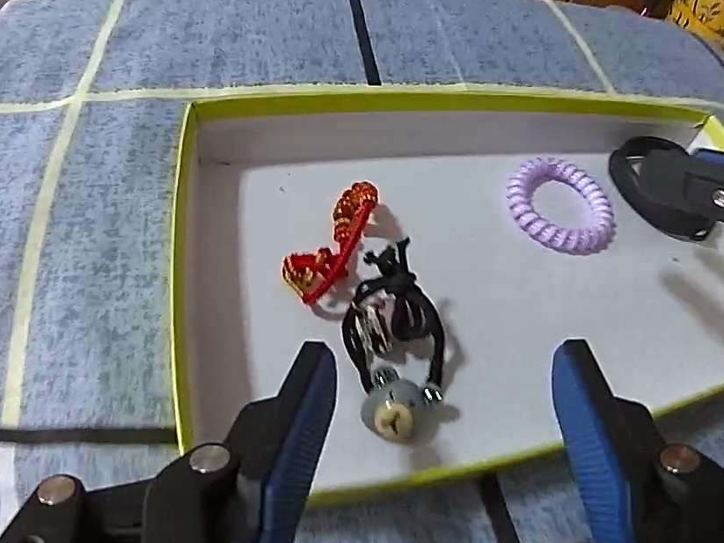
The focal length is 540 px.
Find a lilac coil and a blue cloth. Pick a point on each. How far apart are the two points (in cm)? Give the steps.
Lilac coil: pixel (579, 241), depth ≈ 22.7 cm
Blue cloth: pixel (76, 47), depth ≈ 24.6 cm
Offset in the image plane ≈ 28.8 cm
Depth offset = 24.6 - 22.7 = 1.9 cm
Distance = √(offset in the image plane² + depth offset²) = √(28.8² + 1.9²) = 28.9 cm
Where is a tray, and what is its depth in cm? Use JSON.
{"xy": [676, 321], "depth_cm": 21.9}
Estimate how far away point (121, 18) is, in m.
0.271
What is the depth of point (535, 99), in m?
0.250
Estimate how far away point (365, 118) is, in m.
0.227
